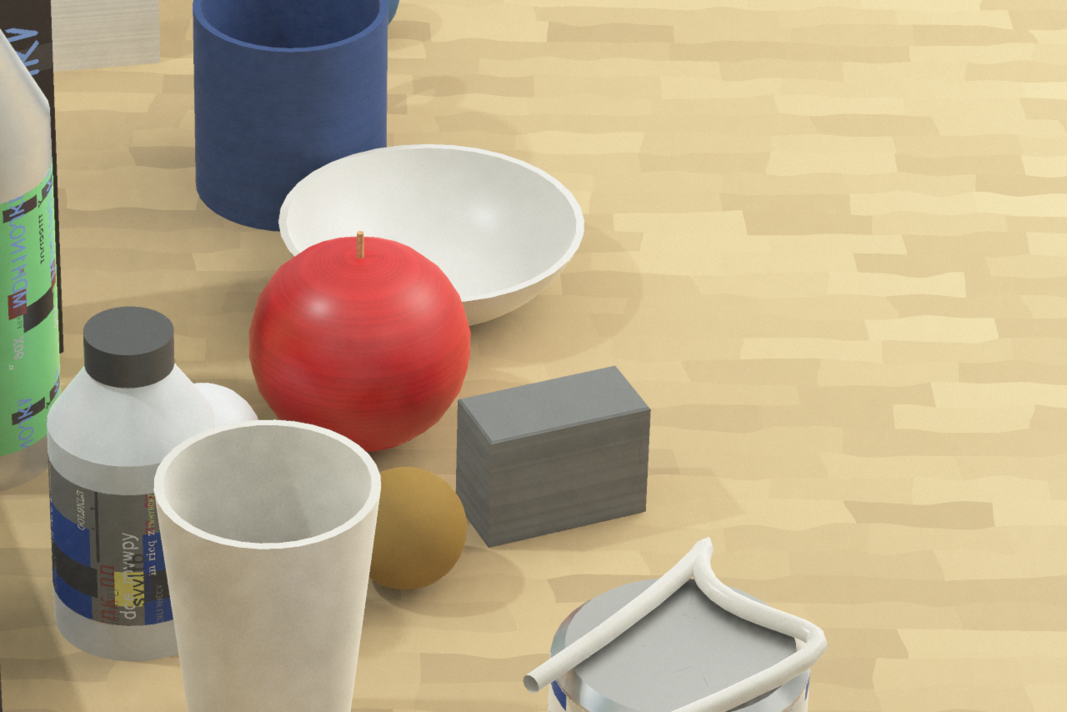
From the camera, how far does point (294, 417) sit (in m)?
1.587

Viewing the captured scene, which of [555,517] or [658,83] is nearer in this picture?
[555,517]

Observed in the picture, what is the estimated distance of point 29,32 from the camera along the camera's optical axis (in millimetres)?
1583

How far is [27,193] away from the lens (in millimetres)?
1531

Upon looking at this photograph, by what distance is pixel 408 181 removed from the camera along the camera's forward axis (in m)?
1.738

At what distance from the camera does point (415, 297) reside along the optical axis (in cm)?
157.8

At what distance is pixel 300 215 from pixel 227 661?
328 millimetres

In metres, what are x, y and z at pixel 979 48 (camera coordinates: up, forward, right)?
(0.131, 1.882, 0.190)

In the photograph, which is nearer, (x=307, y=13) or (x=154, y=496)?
(x=154, y=496)

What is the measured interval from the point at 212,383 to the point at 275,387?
71 millimetres

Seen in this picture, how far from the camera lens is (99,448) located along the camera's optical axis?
1462 mm

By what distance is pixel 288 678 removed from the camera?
4.649 ft

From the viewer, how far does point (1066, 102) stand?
1.846m

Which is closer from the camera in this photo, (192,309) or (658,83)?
(192,309)

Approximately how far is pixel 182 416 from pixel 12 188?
0.376 feet

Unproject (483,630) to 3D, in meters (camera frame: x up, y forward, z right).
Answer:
(-0.095, 1.524, -0.017)

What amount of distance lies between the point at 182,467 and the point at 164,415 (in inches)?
1.62

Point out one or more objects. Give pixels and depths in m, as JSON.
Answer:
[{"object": "box", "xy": [552, 455], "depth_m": 1.554}]
